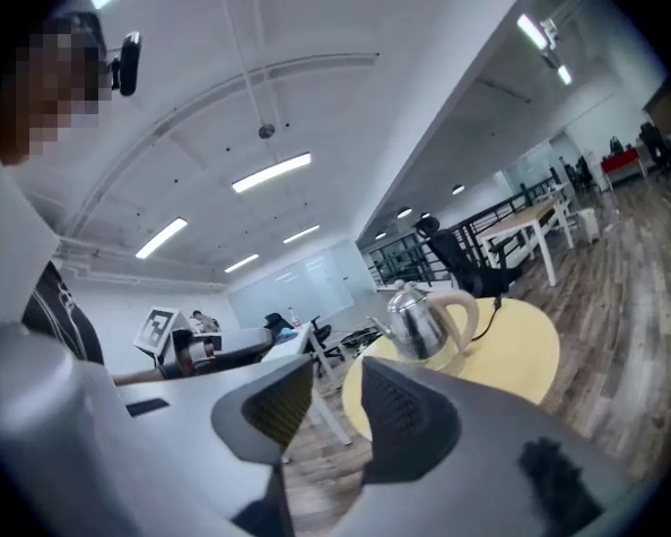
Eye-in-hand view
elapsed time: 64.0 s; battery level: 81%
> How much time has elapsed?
64.0 s
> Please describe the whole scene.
A gripper's dark-tipped jaws reach into a large white room with a wood-look floor and strip lights on the ceiling. In front of them, a shiny kettle with a beige handle stands on a round yellow table. Desks, black chairs and a dark railing are further back, and part of a person with a blurred face is at the upper left.
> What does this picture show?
It shows a wide-angle view from a gripper, with its two jaws pointing towards a metal kettle on a round yellow table in a large office-like room.
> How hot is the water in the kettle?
The photo can't show that.
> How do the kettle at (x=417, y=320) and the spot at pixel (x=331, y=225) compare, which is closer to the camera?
In this photo, of the kettle at (x=417, y=320) and the spot at pixel (x=331, y=225), the one closer to the camera is the kettle at (x=417, y=320).
